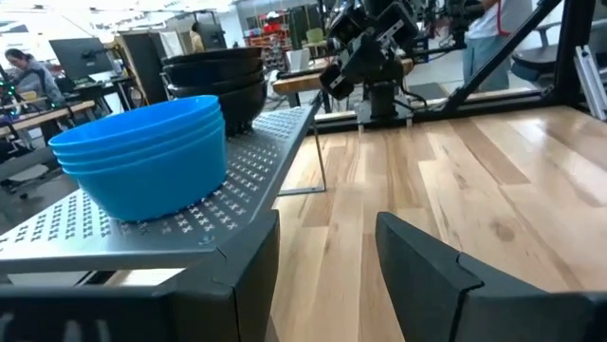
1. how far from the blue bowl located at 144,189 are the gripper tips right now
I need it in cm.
14.5
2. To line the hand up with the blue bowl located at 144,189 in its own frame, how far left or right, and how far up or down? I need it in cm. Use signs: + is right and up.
[-11.5, -2.2]
